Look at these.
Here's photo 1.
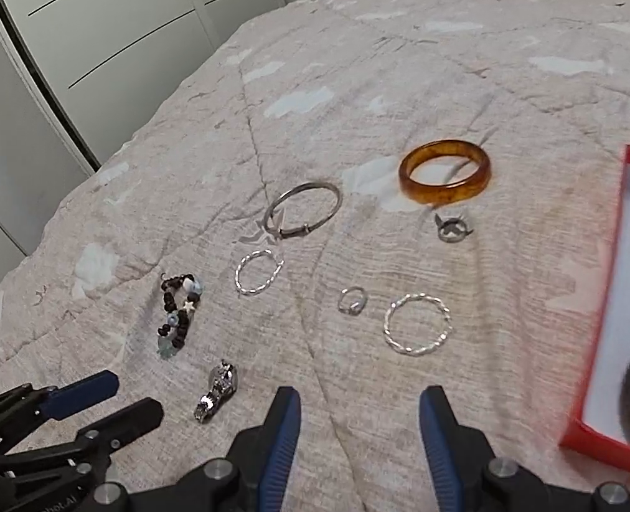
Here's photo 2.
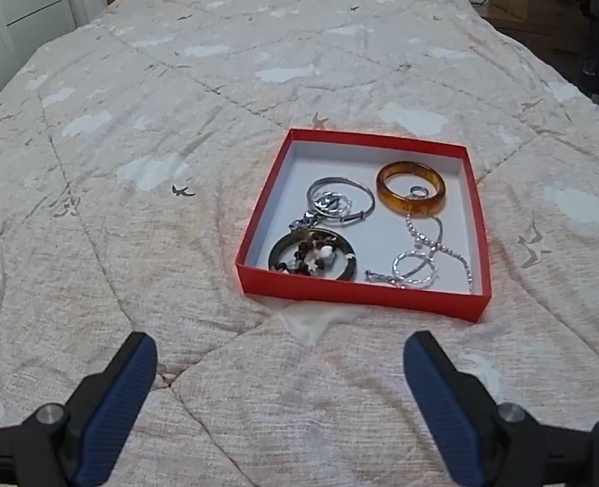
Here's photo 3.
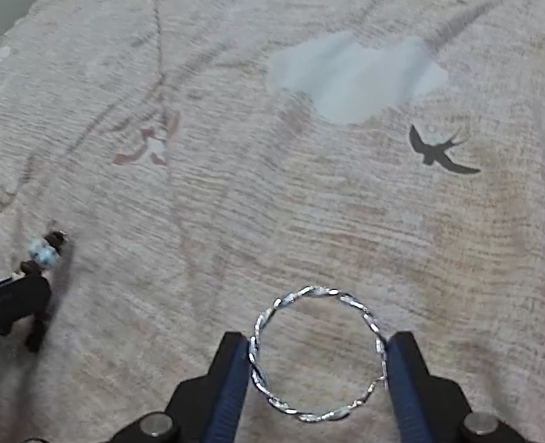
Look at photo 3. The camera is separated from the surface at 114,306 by 19.2cm.
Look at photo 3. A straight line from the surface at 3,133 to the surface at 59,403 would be 24.8cm long.
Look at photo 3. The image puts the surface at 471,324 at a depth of 13.0cm.
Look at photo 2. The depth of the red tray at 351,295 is 29.0cm.
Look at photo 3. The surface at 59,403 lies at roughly 18.0cm from the camera.
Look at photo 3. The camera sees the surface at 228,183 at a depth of 20.0cm.
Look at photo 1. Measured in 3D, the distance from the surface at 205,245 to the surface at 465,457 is 29.5cm.
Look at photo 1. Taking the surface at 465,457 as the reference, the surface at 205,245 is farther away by 25.8cm.
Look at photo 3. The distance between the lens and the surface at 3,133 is 31.4cm.
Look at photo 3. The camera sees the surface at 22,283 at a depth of 18.8cm.
